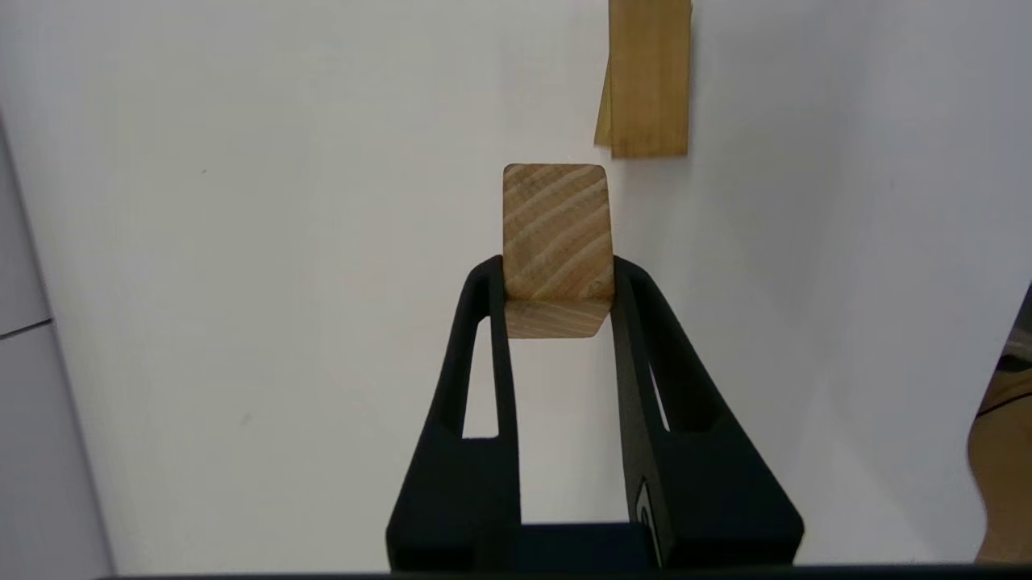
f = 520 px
Prompt: What's the physical length of the triangular block at <557, 246>? Roughly is fine.
Response: 0.04 meters.

Prompt: How far away does the triangular block at <557, 246> sit from the point where this was shot? Roughly is fine.
Response: 0.12 meters.

